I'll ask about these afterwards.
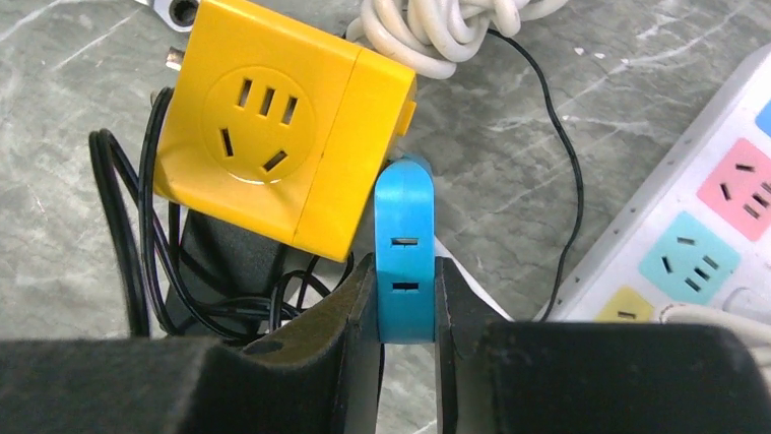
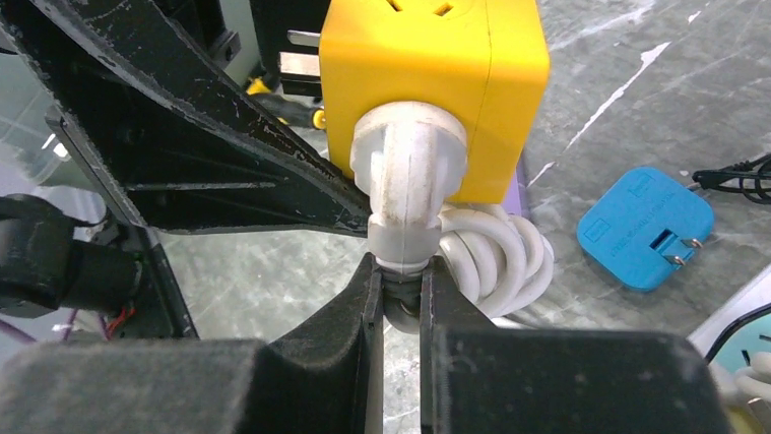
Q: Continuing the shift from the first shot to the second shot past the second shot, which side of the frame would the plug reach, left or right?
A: right
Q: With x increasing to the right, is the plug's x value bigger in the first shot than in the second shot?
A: no
